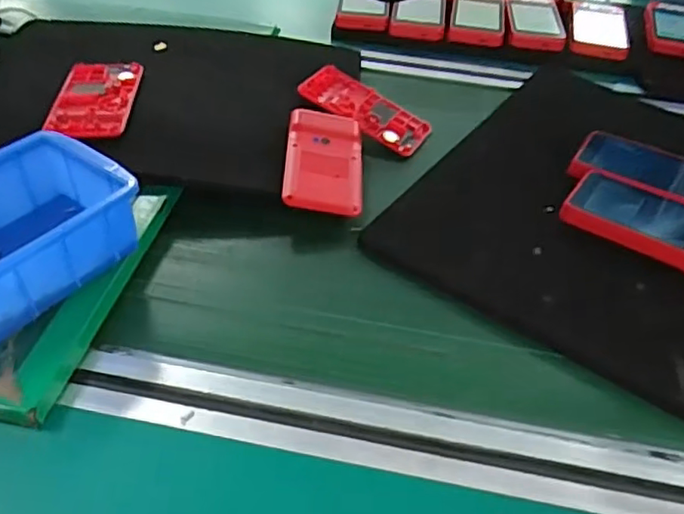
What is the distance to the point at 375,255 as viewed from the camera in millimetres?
450

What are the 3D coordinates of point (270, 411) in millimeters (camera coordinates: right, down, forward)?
(-41, 89, 349)

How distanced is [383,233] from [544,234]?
0.403ft

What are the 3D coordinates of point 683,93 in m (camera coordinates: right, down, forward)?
(0.396, -0.190, 0.699)

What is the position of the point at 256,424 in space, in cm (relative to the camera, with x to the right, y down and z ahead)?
(-4.9, 9.5, 34.2)

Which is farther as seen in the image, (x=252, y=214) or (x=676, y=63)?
(x=676, y=63)

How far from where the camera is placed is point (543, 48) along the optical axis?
2.273ft

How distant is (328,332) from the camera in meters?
0.409

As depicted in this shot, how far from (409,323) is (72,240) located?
0.724ft

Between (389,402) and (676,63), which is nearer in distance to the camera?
(389,402)

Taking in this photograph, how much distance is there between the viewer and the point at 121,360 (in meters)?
0.373

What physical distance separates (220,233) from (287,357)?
0.386 ft

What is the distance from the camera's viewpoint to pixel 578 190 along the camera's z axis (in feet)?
1.575

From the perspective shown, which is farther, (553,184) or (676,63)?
(676,63)

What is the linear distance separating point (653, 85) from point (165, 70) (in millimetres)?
537

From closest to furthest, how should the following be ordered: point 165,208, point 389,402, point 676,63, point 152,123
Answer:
point 389,402 < point 165,208 < point 152,123 < point 676,63

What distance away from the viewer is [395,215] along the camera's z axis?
475mm

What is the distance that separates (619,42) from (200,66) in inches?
19.26

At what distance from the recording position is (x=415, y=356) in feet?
1.290

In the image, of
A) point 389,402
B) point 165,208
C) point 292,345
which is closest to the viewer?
point 389,402

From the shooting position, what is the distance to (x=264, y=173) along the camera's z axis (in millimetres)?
470

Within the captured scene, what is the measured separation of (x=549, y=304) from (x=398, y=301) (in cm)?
10.3

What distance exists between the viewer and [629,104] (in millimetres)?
607
